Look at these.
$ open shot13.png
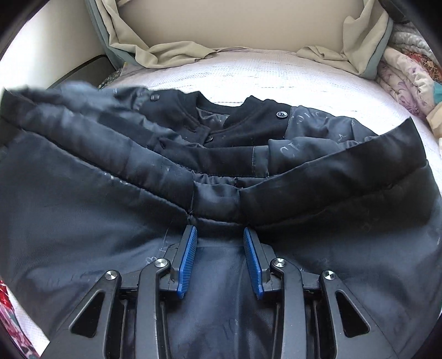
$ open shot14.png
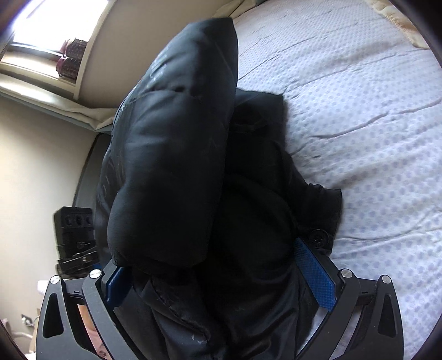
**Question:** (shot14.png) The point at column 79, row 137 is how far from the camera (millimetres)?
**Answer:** The camera is 950 mm from the point at column 79, row 137.

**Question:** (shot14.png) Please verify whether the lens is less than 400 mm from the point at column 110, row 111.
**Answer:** no

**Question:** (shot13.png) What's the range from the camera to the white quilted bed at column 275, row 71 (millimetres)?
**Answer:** Maybe 358 mm.

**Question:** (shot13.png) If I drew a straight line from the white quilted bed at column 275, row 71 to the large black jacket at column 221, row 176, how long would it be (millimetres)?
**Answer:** It comes to 399 mm.

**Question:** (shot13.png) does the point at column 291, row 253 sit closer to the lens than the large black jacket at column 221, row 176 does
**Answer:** yes

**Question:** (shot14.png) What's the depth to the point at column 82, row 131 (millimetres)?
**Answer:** Roughly 969 mm.

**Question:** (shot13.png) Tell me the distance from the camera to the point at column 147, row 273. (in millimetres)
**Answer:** Close to 65 mm.

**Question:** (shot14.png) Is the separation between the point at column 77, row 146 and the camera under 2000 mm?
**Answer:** yes

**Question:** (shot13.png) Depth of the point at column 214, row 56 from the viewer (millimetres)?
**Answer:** 537 mm or so.

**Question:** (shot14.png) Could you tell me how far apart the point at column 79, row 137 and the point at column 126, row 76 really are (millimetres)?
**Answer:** Close to 655 mm.

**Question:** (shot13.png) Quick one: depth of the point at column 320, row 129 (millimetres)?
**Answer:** 148 mm, roughly.

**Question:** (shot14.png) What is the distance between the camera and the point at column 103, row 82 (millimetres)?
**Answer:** It's roughly 712 mm from the lens.

